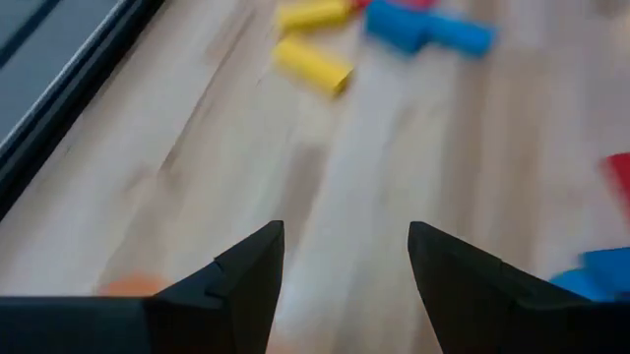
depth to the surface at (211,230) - 0.246 metres
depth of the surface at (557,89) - 0.307 metres
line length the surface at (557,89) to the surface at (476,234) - 0.180 metres
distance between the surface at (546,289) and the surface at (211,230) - 0.226 metres
